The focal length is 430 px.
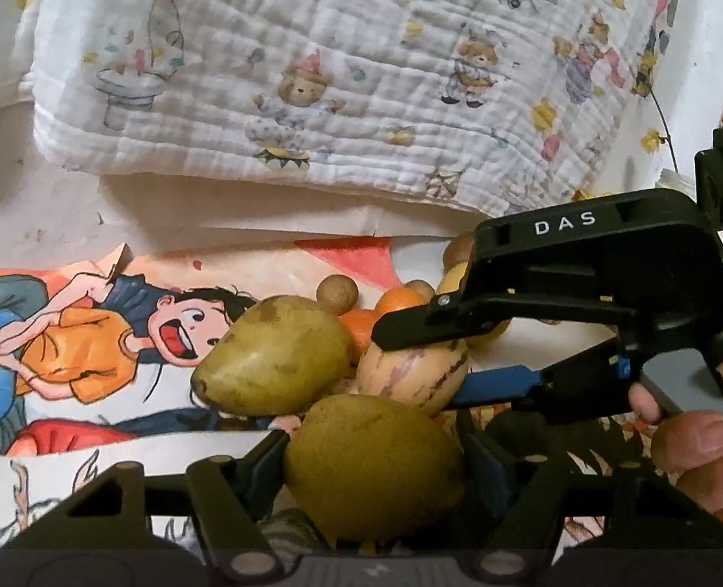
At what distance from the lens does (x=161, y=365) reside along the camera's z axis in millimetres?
204

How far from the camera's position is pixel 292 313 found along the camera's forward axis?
7.17 inches

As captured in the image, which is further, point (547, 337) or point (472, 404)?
point (547, 337)

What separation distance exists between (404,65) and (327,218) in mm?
119

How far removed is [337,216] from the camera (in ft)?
0.979

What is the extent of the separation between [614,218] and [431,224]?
22.9 cm

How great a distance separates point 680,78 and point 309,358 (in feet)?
1.870

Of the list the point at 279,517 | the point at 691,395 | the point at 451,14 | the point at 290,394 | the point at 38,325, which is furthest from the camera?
the point at 451,14

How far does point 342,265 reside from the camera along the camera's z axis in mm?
323

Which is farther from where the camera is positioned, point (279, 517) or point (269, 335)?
point (269, 335)

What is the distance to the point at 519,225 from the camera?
13.4 centimetres

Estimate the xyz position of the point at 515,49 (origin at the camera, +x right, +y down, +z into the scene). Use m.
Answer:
(0.111, -0.185, 0.265)

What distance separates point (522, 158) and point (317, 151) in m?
0.171

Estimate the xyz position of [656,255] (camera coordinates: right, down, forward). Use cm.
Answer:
(9.5, -1.5, 11.3)

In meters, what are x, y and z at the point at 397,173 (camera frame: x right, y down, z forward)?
(0.024, -0.084, 0.287)

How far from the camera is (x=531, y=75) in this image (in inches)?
11.03

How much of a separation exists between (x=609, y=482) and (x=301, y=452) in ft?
0.286

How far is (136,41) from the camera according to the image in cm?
14.7

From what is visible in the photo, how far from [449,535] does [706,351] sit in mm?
128

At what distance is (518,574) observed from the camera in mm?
51

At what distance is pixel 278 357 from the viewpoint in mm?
168

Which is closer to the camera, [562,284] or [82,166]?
[562,284]

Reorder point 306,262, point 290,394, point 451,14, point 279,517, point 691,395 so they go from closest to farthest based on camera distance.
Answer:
1. point 691,395
2. point 279,517
3. point 290,394
4. point 451,14
5. point 306,262
